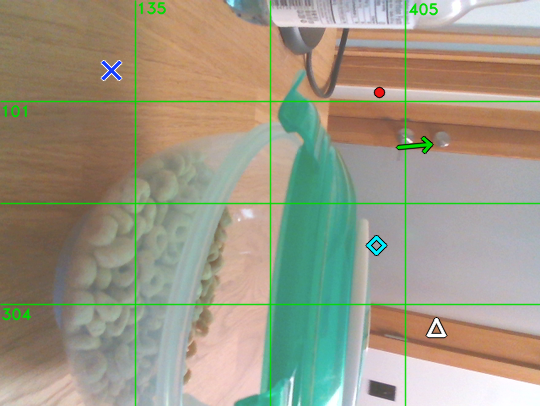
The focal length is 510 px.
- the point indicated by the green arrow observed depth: 1.8 m
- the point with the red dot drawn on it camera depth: 1.7 m
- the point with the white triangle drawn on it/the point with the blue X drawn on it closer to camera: The point with the blue X drawn on it
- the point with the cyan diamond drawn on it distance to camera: 1.9 m
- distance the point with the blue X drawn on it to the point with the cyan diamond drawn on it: 1.8 m
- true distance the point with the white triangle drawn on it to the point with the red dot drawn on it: 0.9 m
